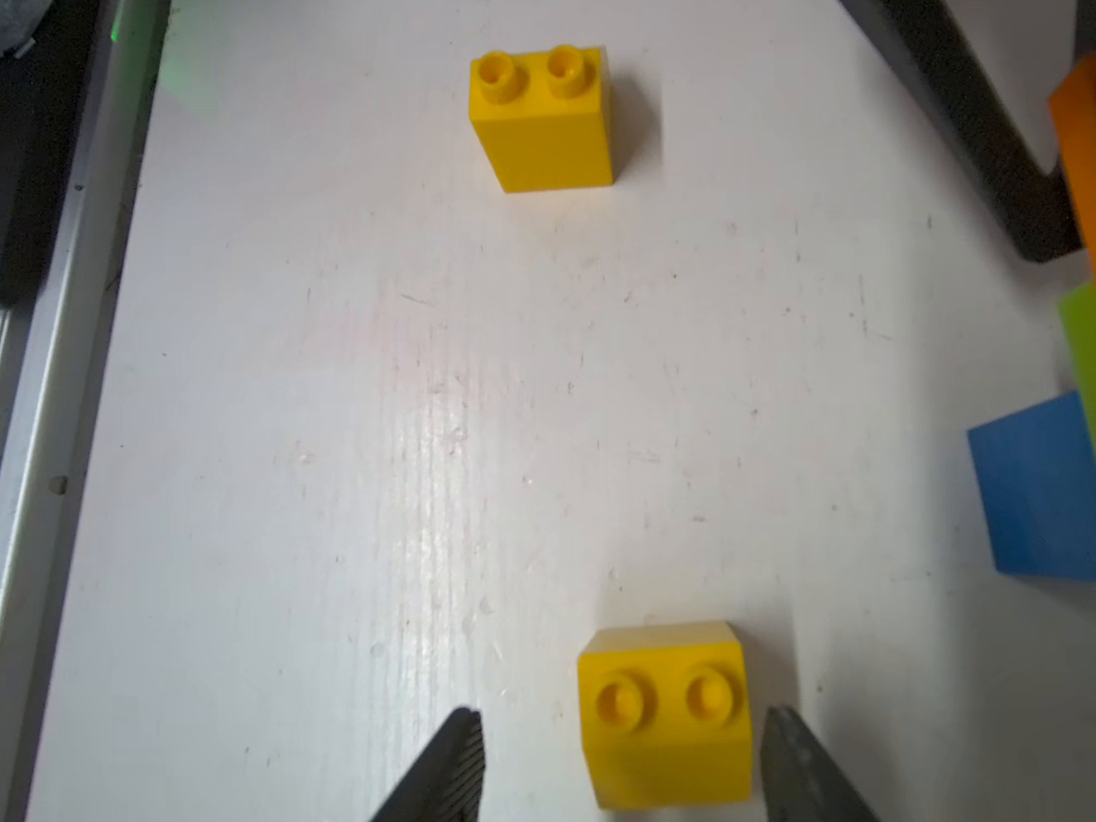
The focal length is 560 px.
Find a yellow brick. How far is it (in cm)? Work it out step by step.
Pixel: (661, 680)
Opposite edges: (581, 722), (748, 709)
Span in the image = √((748 − 581)² + (722 − 709)²) = 168 px
True span ≈ 3.1 cm
Distance = focal length × true span / span in the image = 560 × 3.1 / 168 = 10.3 cm
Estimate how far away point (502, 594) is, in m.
0.14
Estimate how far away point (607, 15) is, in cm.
16.6
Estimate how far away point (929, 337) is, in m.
0.14
